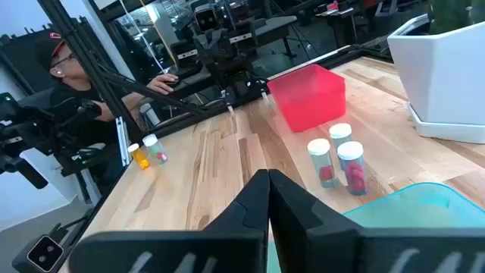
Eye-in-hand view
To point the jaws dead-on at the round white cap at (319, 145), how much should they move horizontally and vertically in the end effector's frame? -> right: 7.6 cm, then down: 5.9 cm
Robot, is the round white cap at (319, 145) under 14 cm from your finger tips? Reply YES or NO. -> NO
